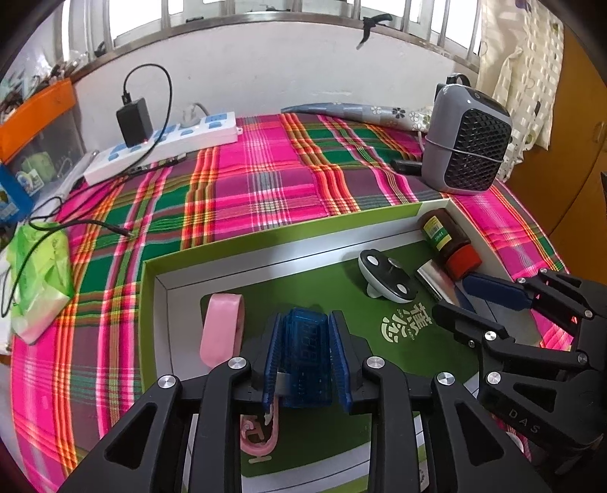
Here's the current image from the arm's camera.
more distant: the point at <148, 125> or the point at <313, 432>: The point at <148, 125>
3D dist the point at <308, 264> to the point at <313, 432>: 10.9 cm
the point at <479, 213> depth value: 22.1 cm
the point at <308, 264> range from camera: 16.3 cm
